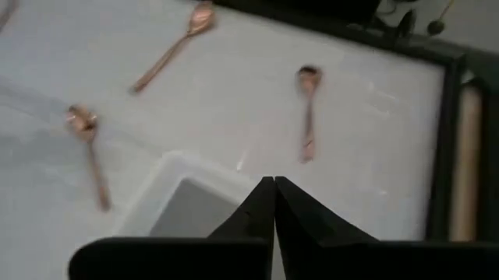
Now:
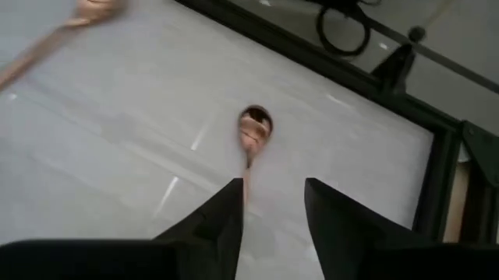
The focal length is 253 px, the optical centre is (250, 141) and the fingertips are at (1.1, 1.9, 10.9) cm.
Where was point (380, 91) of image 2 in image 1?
[393, 45]
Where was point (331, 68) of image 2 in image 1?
[354, 35]
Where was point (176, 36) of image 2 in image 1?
[250, 32]
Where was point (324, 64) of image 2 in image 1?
[348, 34]
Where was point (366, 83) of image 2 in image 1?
[382, 41]
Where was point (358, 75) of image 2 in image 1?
[375, 37]
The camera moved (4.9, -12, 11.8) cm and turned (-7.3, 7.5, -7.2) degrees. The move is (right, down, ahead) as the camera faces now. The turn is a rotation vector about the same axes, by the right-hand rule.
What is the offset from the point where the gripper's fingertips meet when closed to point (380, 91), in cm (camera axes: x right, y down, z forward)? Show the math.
In image 1: (393, 45)
Lens distortion: small
With the camera's turn undone = (393, 45) rotated by (7.3, -7.5, 7.2) degrees = (371, 31)
Disparity in y = 31 - 91 = -60 px
Pixels from centre = 31 - 141 = -110 px
Depth = (focal length * move down - pixels from centre * move ahead) / disparity = (253 * (-12) - (-110) * 11.8) / (-60) = (-3036 - (-1298)) / (-60) = -1738 / (-60) = 29.0 cm
Right of the camera ≈ 15.1 cm
Down from the camera ≈ -5.8 cm
From the fingertips = (right, down, depth) - fingertips = (15.1, -5.8, 29.0) - (1.1, 1.9, 10.9) = (14.0, -7.7, 18.1) cm
Would the fingertips close on that exact spot? no
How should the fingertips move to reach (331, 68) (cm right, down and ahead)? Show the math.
In image 1: (354, 35)
Lens distortion: small
With the camera's turn undone = (354, 35) rotated by (7.3, -7.5, 7.2) degrees = (336, 14)
Disparity in y = 14 - 68 = -54 px
Pixels from centre = 14 - 141 = -127 px
Depth = (focal length * move down - pixels from centre * move ahead) / disparity = (253 * (-12) - (-127) * 11.8) / (-54) = (-3036 - (-1498.6)) / (-54) = -1537.4 / (-54) = 28.5 cm
Right of the camera ≈ 9.3 cm
Down from the camera ≈ -8.3 cm
From the fingertips = (right, down, depth) - fingertips = (9.3, -8.3, 28.5) - (1.1, 1.9, 10.9) = (8.2, -10.2, 17.6) cm
Would the fingertips close on that exact spot? no
